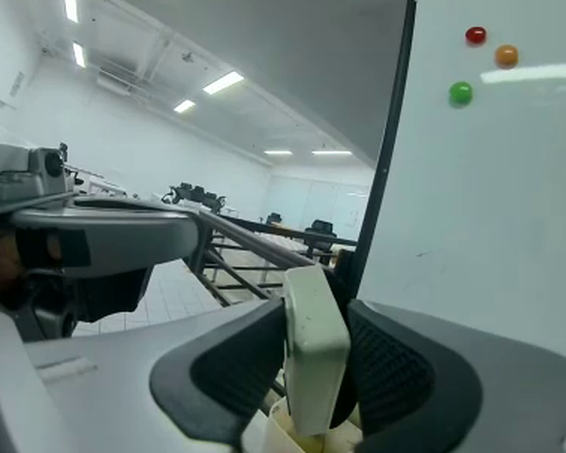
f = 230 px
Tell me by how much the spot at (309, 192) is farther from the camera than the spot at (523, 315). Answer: 513 cm
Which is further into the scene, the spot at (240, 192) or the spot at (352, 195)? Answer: the spot at (240, 192)
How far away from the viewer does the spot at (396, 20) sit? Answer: 166 cm
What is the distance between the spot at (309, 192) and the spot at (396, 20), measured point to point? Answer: 393 cm
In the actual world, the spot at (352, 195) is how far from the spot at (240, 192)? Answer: 281 cm
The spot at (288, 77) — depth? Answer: 178 cm
